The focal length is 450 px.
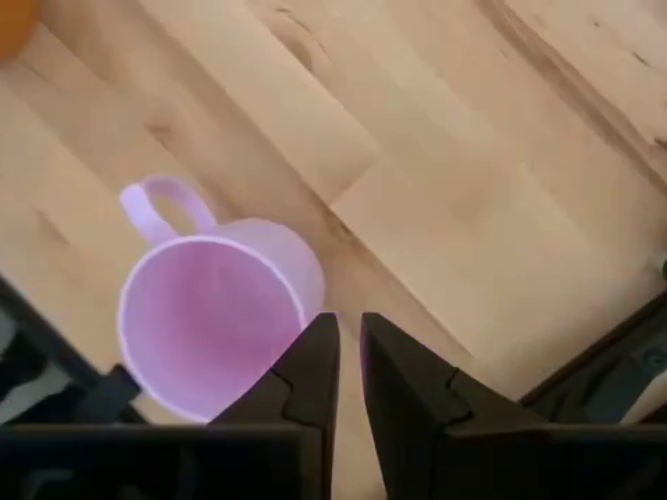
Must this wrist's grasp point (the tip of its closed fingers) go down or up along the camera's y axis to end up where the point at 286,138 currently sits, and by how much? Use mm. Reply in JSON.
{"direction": "up", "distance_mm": 83}

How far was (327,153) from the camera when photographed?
25.5cm

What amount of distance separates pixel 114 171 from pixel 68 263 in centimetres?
6.9

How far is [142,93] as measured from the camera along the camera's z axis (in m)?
0.259

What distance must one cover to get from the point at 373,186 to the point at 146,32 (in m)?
0.158

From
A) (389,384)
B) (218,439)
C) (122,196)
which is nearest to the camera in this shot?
(218,439)

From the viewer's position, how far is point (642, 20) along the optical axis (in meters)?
0.231

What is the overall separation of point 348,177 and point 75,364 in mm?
217

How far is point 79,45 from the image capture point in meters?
0.258

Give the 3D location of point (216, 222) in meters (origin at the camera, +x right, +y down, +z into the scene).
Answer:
(-0.071, -0.016, 0.267)

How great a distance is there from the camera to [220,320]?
274 mm

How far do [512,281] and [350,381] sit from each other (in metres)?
0.111

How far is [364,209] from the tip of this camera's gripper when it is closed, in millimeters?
155

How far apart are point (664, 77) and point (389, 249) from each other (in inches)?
6.42

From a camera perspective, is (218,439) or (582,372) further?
(582,372)

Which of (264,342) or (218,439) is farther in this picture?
(264,342)

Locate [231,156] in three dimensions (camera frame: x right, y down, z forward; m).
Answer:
(-0.060, -0.055, 0.260)

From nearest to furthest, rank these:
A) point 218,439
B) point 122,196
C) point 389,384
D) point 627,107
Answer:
point 218,439 < point 389,384 < point 627,107 < point 122,196

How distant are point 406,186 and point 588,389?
5.71 inches

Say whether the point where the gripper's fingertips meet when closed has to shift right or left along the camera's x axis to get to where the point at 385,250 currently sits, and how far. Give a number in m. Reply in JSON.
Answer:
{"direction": "right", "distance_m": 0.024}

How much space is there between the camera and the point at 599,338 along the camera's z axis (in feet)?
0.848

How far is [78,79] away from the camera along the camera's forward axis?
26.2 centimetres

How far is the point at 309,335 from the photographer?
91mm

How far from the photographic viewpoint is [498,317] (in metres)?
0.262

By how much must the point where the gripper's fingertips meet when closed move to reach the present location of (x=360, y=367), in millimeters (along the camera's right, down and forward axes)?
(11, 52, 163)

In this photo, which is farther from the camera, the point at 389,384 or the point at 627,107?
the point at 627,107

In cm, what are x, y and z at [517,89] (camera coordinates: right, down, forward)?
(9.7, -8.5, 24.1)
